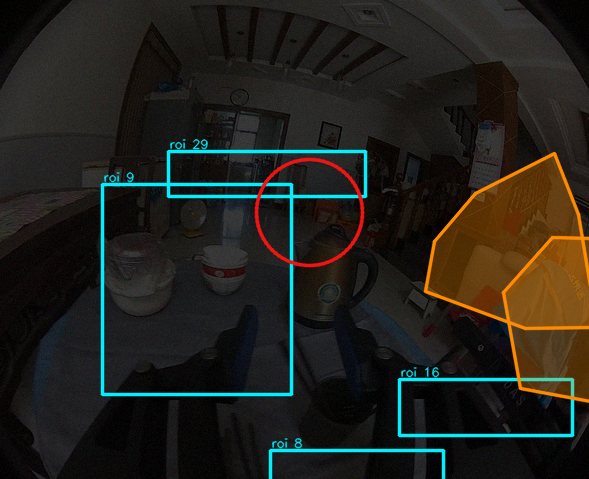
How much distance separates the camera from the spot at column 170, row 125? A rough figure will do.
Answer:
7 feet
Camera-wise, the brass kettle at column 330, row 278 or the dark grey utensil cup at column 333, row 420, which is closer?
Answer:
the dark grey utensil cup
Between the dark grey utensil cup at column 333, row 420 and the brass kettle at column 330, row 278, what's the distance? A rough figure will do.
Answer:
1 foot
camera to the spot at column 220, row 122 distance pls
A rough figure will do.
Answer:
13 feet
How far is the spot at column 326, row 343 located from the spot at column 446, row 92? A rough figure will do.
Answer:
14 feet
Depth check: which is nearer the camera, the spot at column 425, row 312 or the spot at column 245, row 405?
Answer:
the spot at column 245, row 405
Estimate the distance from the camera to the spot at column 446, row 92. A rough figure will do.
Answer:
8 feet
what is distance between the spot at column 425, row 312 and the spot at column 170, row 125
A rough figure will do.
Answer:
11 feet
